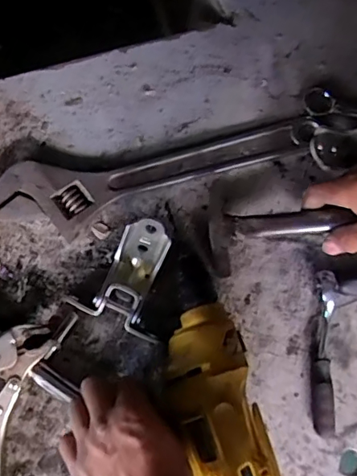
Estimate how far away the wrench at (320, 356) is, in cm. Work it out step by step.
Opposite edges: (326, 270), (321, 436)
Actual span across the view ≈ 15.9 cm
Apparent span = √((326 − 321)² + (436 − 270)²) = 166 px
Focal length ≈ 500 px
Distance from the camera = focal length × actual span / apparent span = 500 × 15.9 / 166 = 47.9 cm
